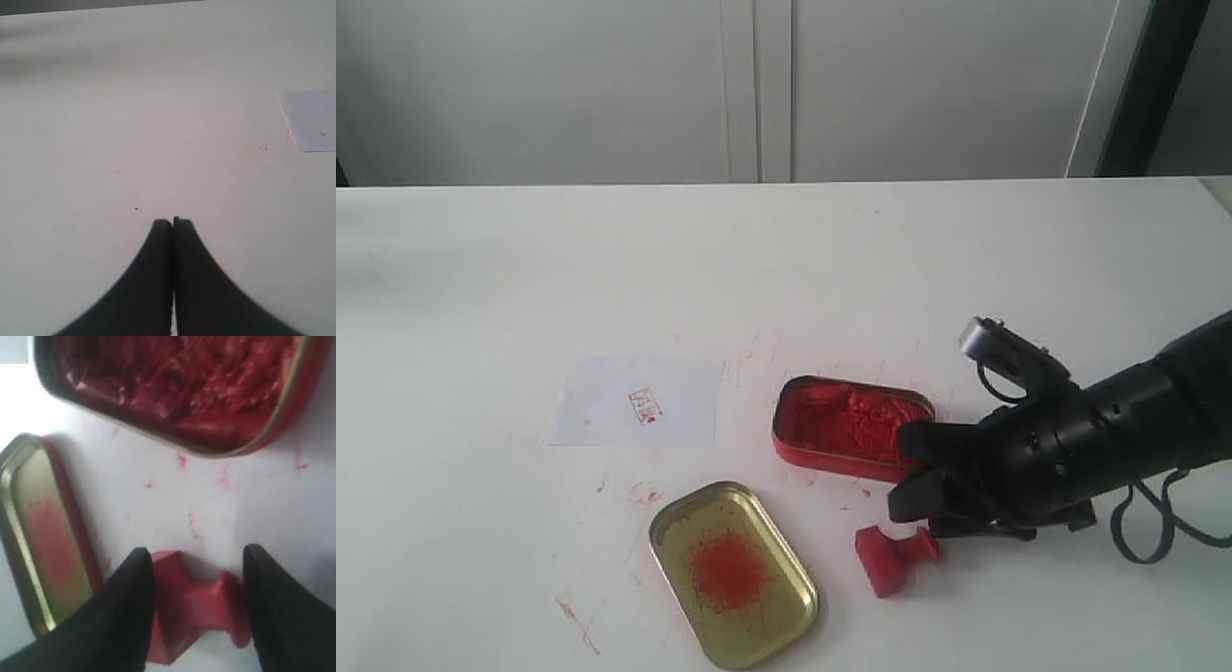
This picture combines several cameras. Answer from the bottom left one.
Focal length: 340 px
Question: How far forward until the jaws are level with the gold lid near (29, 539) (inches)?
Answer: About 4.3 inches, forward only.

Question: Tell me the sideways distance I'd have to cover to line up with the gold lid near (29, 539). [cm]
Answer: From here, 10.8 centimetres to the left.

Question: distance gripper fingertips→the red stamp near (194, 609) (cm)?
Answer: 0.9 centimetres, roughly.

